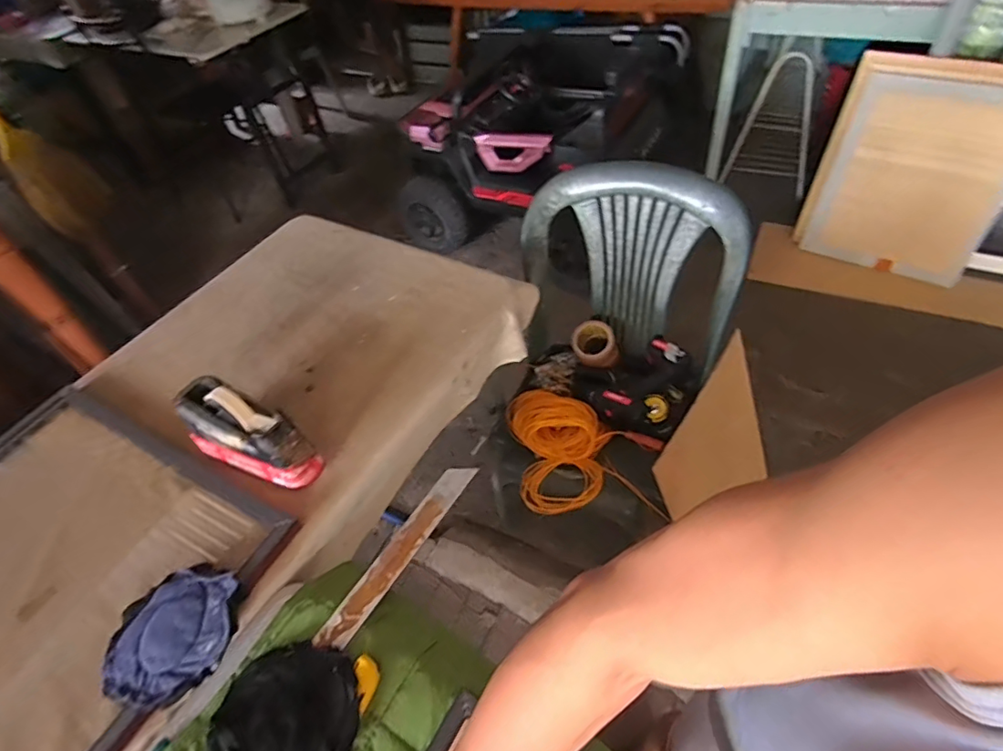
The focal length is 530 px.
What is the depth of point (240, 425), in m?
0.719
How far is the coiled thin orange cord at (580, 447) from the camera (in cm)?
113.1
